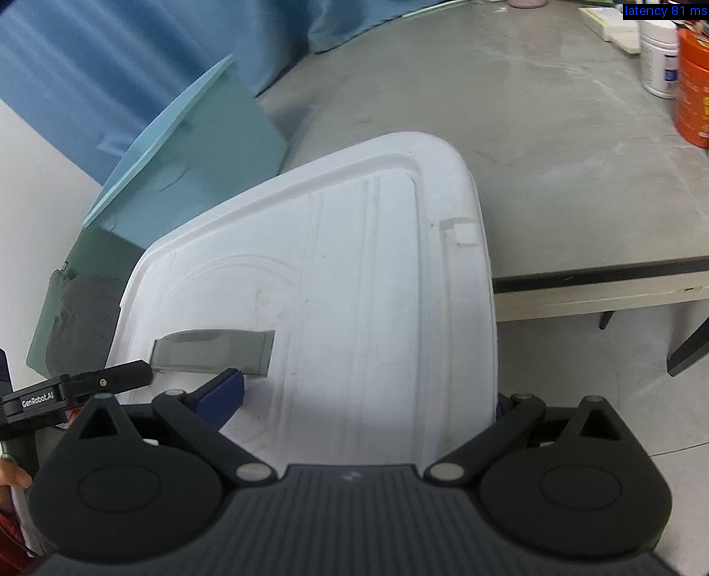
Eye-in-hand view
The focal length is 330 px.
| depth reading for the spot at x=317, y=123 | 45.5 centimetres |
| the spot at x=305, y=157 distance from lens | 42.2 centimetres |
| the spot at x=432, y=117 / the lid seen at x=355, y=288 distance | 29.0 centimetres |
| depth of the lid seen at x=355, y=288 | 13.7 centimetres |
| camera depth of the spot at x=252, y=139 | 38.6 centimetres |
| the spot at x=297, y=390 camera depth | 13.1 centimetres |
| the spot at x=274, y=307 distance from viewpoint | 15.6 centimetres |
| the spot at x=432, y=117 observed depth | 32.5 centimetres |
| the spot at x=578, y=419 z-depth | 6.7 centimetres |
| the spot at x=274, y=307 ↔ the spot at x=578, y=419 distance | 13.5 centimetres |
